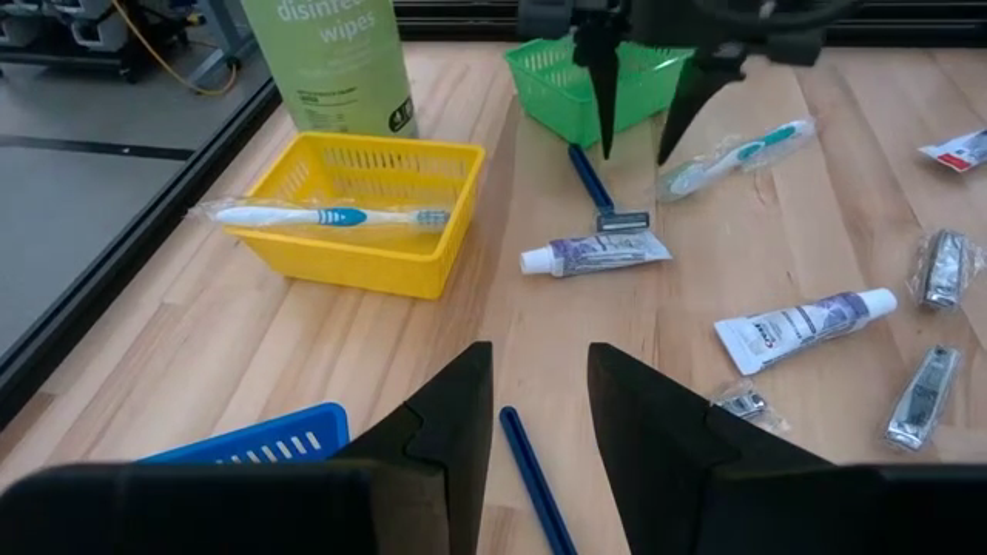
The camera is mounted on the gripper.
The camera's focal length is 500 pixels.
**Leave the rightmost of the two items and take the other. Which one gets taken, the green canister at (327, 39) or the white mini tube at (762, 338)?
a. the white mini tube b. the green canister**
b.

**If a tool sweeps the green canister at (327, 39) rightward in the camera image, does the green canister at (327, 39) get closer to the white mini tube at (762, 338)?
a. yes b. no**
a.

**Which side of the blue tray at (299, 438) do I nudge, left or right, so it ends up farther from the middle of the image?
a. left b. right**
b.

